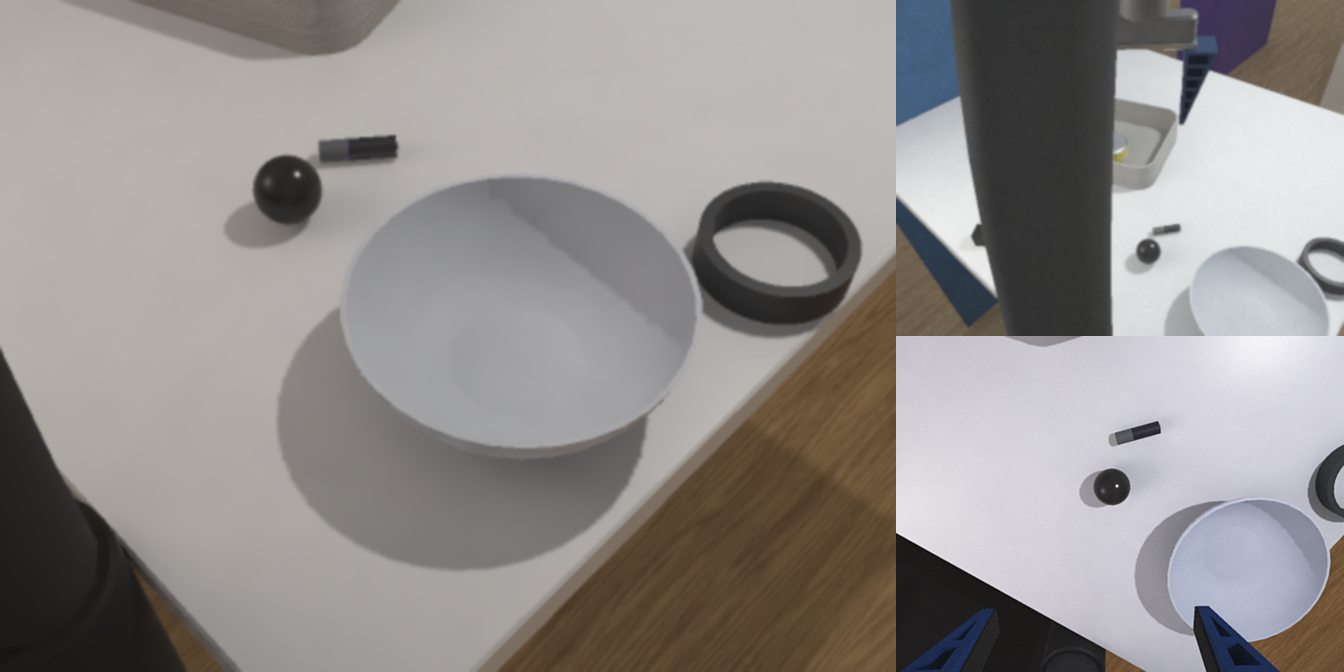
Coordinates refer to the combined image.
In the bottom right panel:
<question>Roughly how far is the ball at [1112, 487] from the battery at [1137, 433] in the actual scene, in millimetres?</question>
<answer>About 67 millimetres.</answer>
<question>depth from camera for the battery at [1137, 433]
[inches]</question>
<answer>About 14.7 inches.</answer>
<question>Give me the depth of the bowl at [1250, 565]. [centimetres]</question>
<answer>About 43.7 centimetres.</answer>
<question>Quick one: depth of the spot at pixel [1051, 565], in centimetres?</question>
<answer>About 43.5 centimetres.</answer>
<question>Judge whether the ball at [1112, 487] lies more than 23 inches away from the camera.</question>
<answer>No.</answer>
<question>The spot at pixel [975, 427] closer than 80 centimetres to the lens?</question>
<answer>Yes.</answer>
